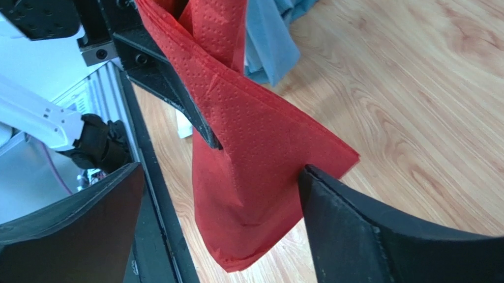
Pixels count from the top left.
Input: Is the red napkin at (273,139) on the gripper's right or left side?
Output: right
